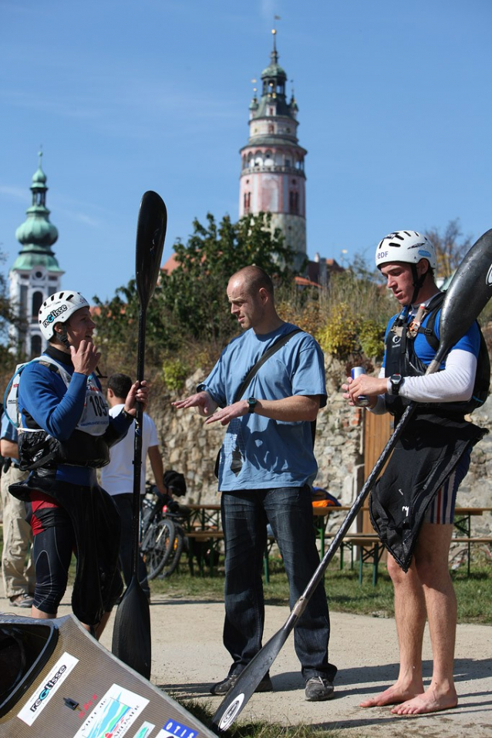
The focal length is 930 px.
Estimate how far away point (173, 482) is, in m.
10.133
